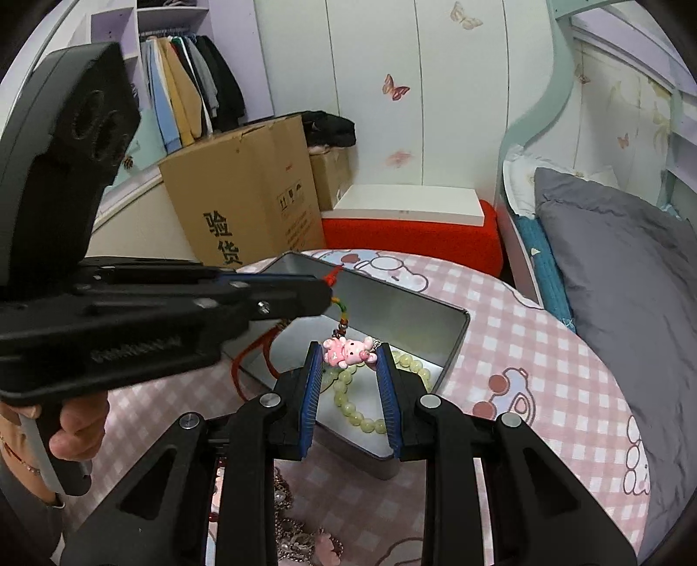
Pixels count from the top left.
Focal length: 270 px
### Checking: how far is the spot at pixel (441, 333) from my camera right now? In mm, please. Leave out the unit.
159

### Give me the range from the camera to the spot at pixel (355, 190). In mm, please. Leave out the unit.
1262

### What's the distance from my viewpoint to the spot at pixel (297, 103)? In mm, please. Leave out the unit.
1095

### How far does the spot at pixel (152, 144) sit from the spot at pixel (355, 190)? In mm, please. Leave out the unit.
954

